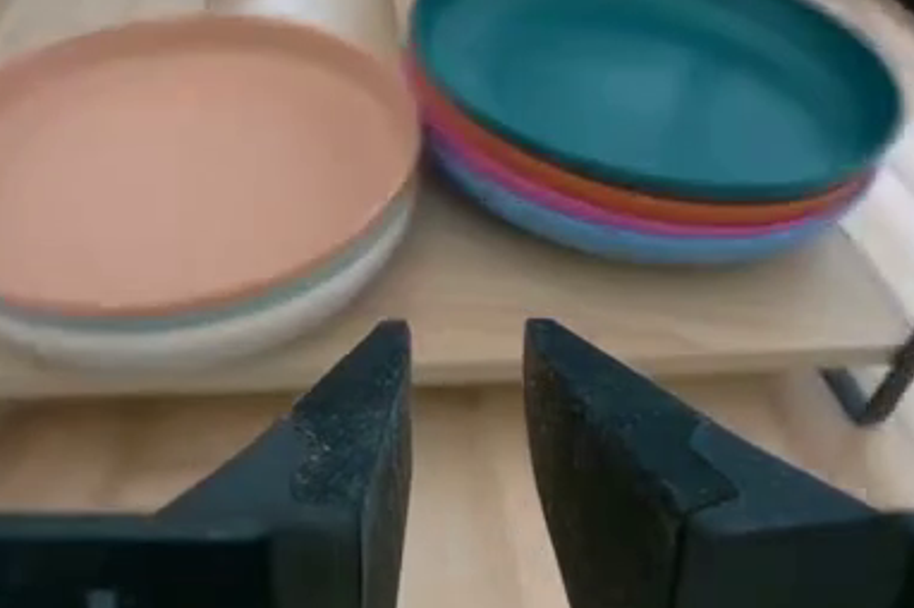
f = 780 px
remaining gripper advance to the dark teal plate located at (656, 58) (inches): 10.9
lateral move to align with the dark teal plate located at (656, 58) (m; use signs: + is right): 0.108
